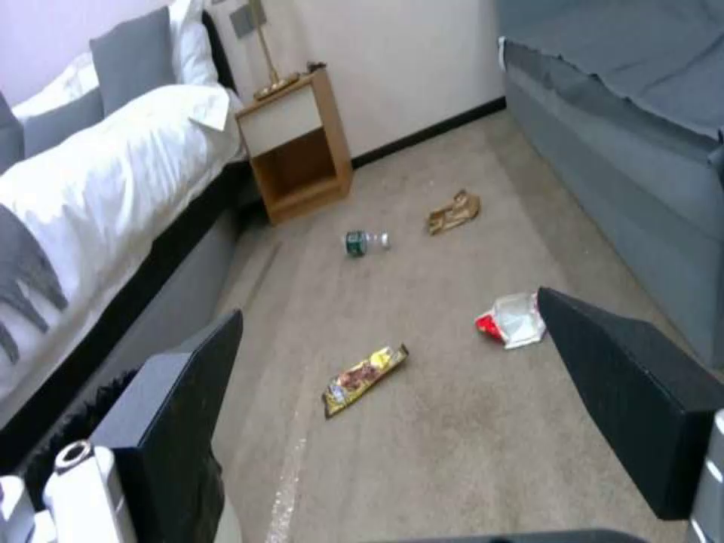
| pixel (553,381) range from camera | 67 centimetres |
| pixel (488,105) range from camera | 187 centimetres |
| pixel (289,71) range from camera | 192 centimetres |
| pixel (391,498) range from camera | 62 centimetres |
